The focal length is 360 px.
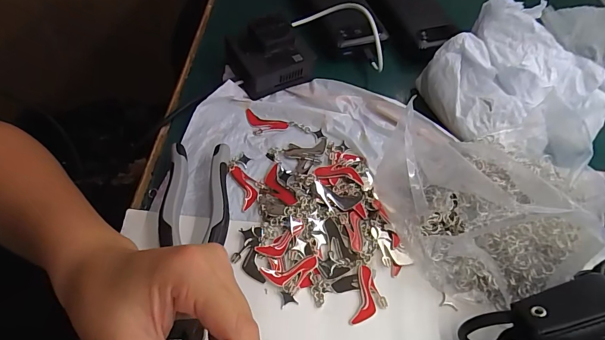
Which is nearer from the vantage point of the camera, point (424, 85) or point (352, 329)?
point (352, 329)

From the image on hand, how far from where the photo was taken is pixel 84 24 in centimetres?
90.2

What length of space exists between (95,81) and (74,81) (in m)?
0.056

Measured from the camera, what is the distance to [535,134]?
1.139ft

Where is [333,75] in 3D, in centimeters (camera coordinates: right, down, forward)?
(3.3, -10.4, 40.6)

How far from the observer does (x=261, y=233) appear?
29.8 cm

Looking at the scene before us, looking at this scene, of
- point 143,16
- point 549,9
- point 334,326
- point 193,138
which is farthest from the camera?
point 143,16

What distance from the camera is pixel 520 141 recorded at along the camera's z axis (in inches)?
14.01

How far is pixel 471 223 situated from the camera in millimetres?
318

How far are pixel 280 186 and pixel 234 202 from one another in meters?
0.044

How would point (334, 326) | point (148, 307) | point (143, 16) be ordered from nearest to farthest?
1. point (148, 307)
2. point (334, 326)
3. point (143, 16)

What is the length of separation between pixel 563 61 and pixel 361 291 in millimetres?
312

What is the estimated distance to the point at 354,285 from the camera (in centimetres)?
28.8

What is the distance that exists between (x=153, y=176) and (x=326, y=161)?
163 millimetres

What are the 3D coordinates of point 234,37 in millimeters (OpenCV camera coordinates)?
(-72, -138, 379)

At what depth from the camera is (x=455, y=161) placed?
321 mm

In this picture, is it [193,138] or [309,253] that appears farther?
[193,138]

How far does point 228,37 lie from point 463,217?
0.946 feet

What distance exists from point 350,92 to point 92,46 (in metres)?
0.836

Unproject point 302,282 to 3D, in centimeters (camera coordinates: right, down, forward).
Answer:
(-0.1, 9.1, 28.2)

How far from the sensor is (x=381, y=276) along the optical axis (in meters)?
0.295

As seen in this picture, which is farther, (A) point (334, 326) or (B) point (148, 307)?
(A) point (334, 326)

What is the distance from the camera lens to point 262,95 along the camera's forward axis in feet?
1.257
